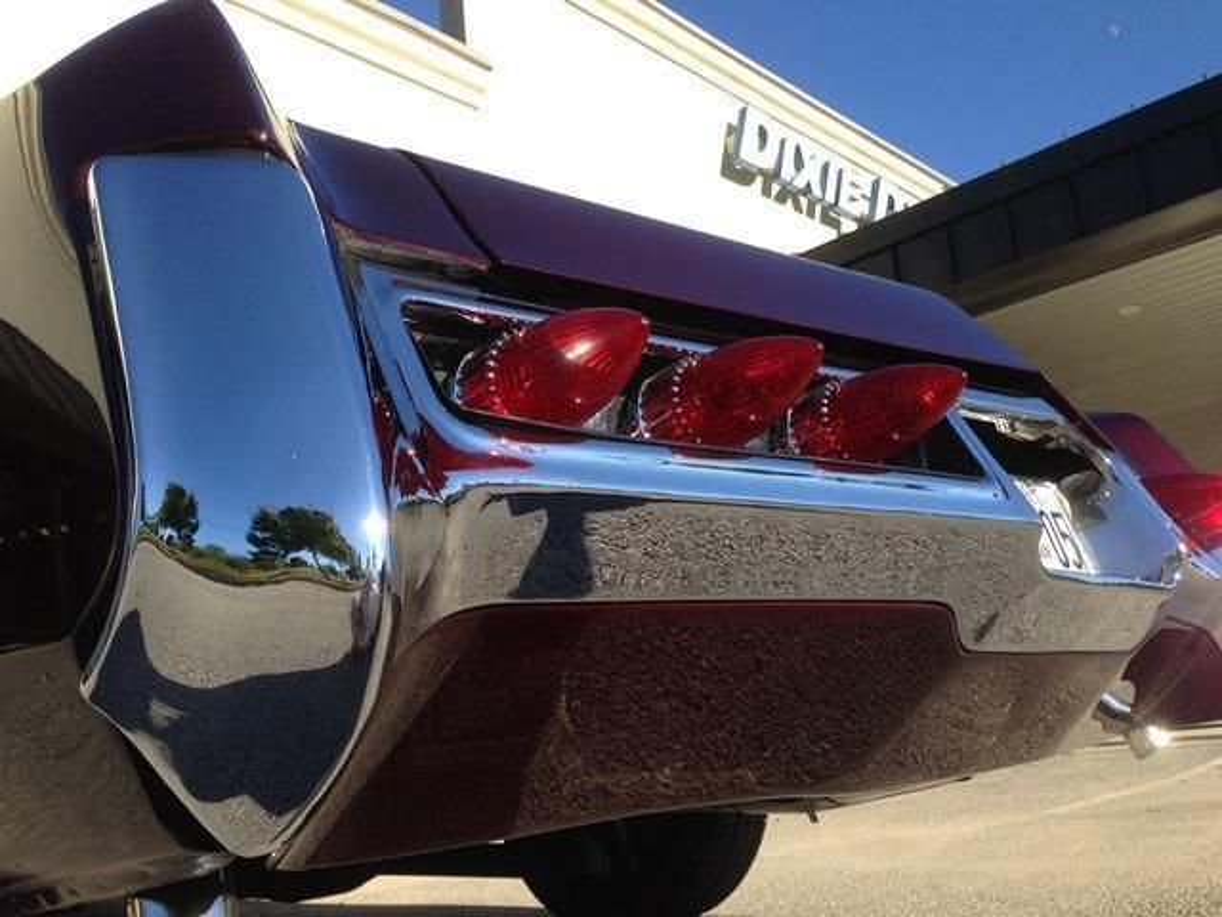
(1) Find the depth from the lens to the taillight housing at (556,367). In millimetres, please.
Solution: approx. 1456 millimetres
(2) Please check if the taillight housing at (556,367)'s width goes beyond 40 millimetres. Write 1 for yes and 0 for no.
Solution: 1
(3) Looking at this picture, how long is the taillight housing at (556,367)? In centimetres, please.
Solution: approx. 14.0 centimetres
